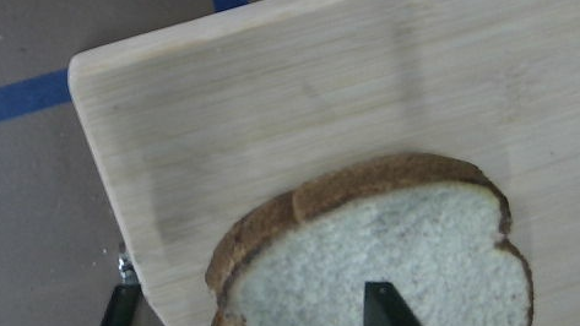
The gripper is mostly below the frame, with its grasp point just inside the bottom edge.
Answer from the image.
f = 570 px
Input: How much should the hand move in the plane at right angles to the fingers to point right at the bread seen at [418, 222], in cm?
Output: 4.9 right / 2.3 up
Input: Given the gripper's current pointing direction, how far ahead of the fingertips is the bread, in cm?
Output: 0.9
